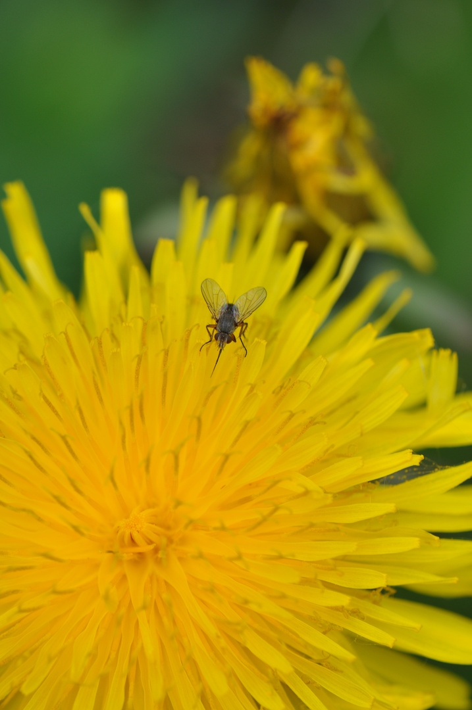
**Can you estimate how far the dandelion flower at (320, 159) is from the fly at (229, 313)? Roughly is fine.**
That's roughly 21 mm.

